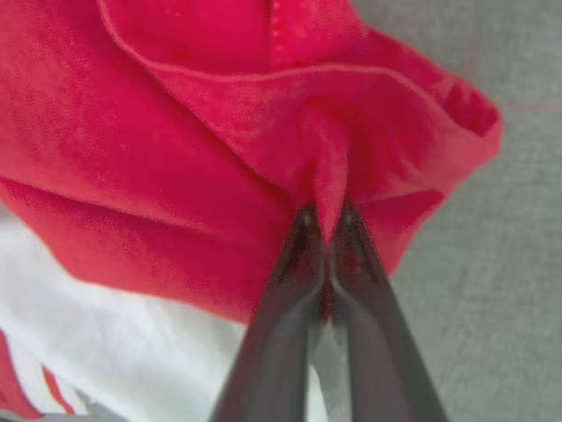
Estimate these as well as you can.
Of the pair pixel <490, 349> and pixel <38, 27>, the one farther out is pixel <490, 349>.
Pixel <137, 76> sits 10 centimetres from the camera.
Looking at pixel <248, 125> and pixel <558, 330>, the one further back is pixel <558, 330>.
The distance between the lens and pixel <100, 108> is 10 centimetres.
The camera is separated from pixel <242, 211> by 11 centimetres.
